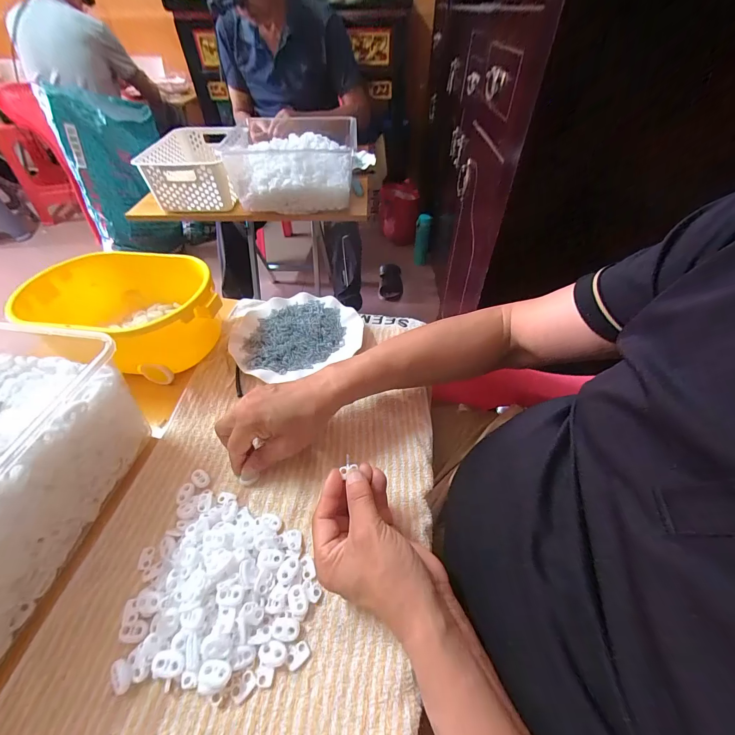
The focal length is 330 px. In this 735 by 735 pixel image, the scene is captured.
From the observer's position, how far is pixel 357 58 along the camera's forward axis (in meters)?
1.426

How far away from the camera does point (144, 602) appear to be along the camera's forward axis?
10.75 inches

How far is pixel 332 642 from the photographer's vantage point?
26.8cm

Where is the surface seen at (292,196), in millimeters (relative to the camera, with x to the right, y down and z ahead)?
(-177, -403, 778)

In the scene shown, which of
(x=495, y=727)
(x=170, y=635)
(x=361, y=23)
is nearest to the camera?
(x=495, y=727)

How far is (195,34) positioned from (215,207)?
43.83 inches

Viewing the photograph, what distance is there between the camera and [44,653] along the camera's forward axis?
0.865 feet

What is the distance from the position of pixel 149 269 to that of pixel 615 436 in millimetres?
593

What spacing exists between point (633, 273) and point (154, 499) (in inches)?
19.63

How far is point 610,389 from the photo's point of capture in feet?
0.830

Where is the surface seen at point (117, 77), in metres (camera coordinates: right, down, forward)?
(-1.114, -1.289, 1.466)

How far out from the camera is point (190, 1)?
1.174m

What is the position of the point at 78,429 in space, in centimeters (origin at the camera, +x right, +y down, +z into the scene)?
(-24.8, 5.3, 28.3)

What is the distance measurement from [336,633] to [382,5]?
1.971 m

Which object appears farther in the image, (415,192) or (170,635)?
(415,192)

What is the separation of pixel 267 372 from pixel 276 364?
1.9 cm

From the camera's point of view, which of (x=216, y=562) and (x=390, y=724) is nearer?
(x=390, y=724)

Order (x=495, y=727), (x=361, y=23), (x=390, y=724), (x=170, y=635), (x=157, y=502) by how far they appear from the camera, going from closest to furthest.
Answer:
(x=495, y=727) < (x=390, y=724) < (x=170, y=635) < (x=157, y=502) < (x=361, y=23)

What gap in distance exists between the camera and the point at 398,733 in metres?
0.231

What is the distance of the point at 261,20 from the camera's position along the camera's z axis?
980 mm

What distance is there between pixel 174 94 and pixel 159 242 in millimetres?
944

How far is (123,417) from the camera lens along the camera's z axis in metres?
0.335

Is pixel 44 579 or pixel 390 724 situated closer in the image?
pixel 390 724
